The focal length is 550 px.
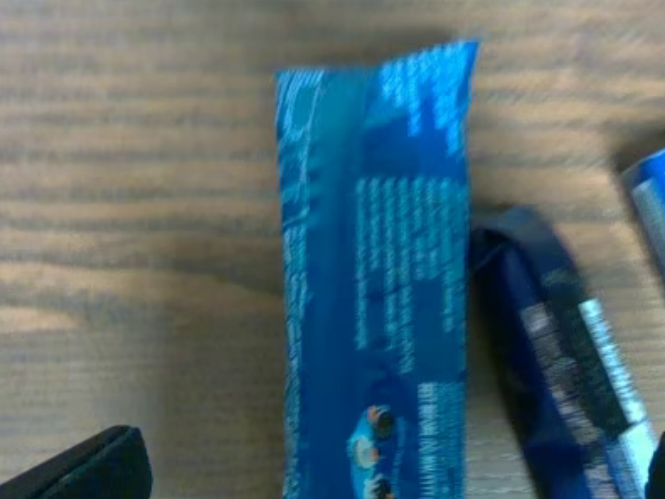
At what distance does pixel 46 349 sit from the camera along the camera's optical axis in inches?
6.33

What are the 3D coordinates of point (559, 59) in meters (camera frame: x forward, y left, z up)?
(0.166, -0.071, 0.059)

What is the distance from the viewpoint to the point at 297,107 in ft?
0.464

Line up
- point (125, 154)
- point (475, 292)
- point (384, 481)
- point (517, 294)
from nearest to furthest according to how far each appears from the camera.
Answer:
point (384, 481) → point (517, 294) → point (475, 292) → point (125, 154)

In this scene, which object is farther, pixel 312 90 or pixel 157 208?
pixel 157 208

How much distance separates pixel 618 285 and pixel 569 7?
3.56 inches

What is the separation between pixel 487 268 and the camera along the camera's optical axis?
131mm

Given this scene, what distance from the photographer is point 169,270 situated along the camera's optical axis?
0.162 meters

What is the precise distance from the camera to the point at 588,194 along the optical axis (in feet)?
0.510

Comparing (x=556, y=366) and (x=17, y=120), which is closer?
(x=556, y=366)

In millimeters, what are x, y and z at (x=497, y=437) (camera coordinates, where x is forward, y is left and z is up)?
(143, -45, -51)

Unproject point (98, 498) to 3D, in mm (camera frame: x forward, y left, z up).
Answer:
(84, 35, -37)

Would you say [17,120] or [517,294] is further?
[17,120]

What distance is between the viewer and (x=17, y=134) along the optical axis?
0.579ft

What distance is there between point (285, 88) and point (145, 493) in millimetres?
102

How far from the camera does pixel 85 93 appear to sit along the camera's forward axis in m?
0.177

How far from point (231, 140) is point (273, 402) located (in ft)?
0.255

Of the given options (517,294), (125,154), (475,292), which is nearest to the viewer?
(517,294)

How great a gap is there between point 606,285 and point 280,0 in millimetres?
134

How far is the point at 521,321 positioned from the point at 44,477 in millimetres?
98

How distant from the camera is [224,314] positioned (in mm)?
158

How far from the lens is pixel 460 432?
110 mm

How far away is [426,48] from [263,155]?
0.200ft
